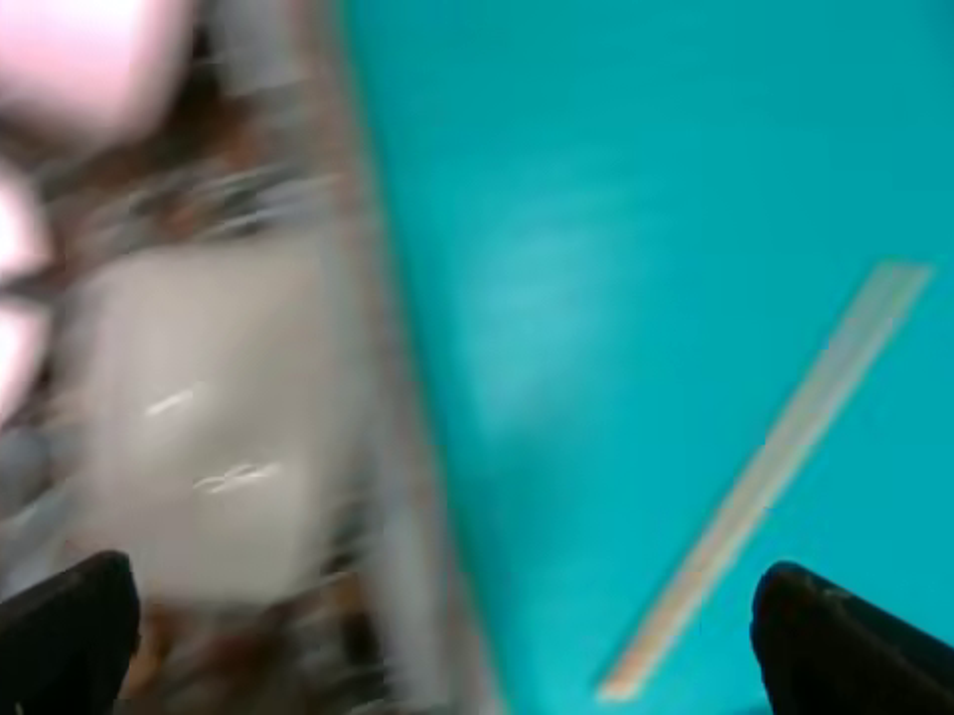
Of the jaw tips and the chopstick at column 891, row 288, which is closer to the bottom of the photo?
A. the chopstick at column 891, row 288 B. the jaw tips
B
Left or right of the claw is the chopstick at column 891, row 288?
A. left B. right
B
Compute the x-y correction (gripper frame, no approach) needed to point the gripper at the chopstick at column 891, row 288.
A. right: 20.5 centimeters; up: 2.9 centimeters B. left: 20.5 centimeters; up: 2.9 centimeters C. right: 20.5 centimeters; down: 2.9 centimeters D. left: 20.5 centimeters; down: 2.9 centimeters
C
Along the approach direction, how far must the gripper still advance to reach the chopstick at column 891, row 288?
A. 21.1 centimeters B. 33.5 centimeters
A
